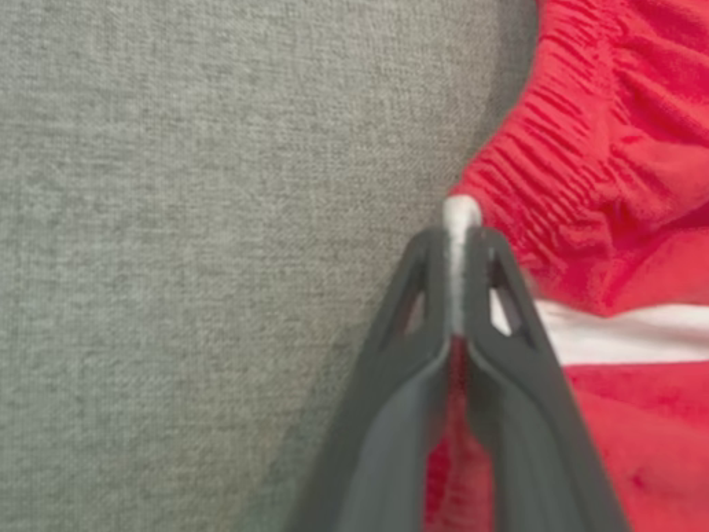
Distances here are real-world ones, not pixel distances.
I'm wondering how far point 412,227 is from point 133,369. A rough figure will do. 0.06 meters
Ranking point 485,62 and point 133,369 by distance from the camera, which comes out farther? Point 485,62
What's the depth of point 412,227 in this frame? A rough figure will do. 0.14 meters
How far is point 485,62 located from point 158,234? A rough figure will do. 0.09 meters
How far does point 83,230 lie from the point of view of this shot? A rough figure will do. 0.12 meters
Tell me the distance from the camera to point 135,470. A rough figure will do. 0.11 meters
